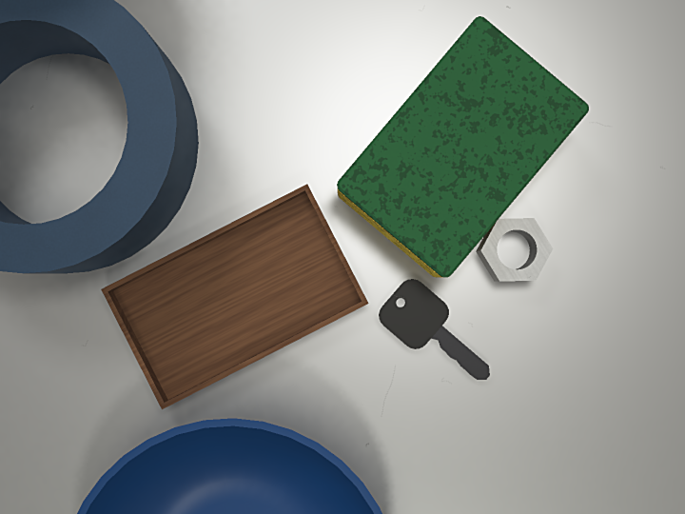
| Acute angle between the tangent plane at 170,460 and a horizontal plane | 48 degrees |
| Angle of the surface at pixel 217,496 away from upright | 90 degrees |
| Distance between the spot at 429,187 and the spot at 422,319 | 62 mm |
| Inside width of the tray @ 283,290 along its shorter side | 51 mm |
